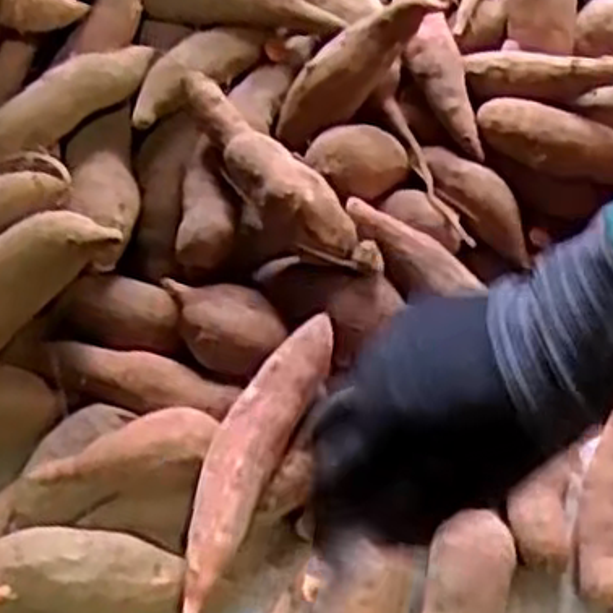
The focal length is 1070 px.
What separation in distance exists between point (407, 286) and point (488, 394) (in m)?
0.171

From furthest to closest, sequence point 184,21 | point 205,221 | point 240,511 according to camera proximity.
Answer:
point 184,21, point 205,221, point 240,511

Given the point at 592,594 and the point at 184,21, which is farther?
the point at 184,21

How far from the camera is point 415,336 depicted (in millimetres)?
408

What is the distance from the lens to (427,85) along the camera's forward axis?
1.942 feet

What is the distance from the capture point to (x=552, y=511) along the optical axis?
19.76 inches

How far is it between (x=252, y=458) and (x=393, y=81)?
22.7 cm

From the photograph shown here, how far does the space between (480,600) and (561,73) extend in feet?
0.896

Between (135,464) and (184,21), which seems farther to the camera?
(184,21)

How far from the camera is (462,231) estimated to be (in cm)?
56.7

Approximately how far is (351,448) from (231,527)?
0.093 meters

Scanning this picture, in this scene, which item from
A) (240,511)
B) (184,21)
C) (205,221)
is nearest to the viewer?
(240,511)

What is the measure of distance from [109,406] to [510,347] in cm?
22.1

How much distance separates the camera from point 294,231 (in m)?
0.523

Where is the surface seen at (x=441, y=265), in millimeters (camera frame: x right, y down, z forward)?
(70, -21, 549)

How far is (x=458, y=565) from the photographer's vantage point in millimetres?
480

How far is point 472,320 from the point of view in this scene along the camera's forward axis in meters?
0.410

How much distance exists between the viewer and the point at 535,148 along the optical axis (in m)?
0.565

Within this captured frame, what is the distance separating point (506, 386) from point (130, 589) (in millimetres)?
203

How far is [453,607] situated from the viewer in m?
0.474

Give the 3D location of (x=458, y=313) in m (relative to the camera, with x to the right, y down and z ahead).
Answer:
(0.059, 0.003, 0.415)

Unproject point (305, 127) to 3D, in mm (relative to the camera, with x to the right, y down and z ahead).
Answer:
(0, -99, 587)

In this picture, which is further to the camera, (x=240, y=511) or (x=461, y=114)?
(x=461, y=114)
